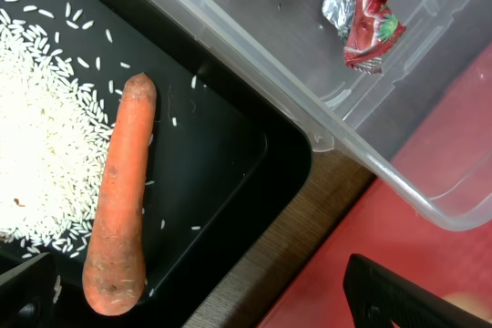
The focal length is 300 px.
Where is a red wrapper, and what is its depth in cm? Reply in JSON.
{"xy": [376, 32], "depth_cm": 15.7}
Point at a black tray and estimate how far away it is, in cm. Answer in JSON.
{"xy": [230, 159], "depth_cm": 19.7}
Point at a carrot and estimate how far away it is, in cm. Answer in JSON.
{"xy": [113, 277], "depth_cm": 17.0}
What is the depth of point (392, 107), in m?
0.201
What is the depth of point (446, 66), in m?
0.197
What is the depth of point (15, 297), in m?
0.075
